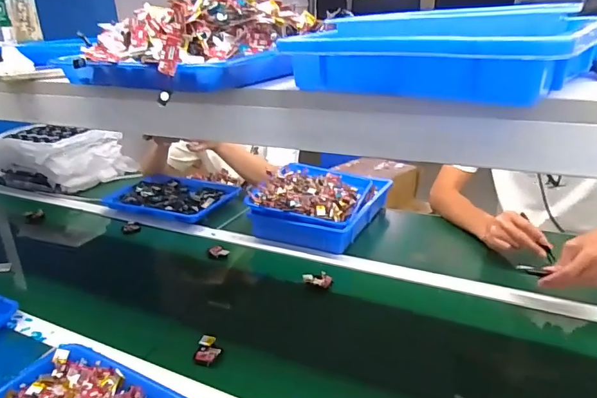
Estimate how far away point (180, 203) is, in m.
1.204
